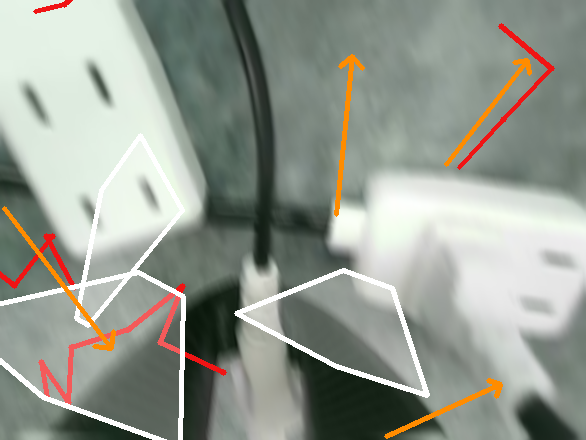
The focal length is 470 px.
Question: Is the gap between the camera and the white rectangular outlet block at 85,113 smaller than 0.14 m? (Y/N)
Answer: Y

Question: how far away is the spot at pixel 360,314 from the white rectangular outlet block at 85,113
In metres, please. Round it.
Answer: Roughly 0.09 m.

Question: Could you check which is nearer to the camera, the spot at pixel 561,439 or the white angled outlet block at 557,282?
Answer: The spot at pixel 561,439 is closer.

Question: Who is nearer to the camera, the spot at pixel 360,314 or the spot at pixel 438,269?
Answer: The spot at pixel 438,269, by the look of it.

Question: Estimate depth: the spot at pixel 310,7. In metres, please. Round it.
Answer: Looks like 0.09 m.

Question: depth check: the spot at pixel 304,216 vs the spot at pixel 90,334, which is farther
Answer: I think the spot at pixel 90,334.

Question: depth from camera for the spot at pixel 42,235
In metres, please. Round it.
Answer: I'd estimate 0.12 m.

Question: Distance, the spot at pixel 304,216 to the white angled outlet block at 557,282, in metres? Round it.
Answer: Straight line: 0.06 m.

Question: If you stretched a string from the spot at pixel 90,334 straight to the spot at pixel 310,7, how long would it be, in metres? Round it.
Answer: They're about 0.11 m apart.

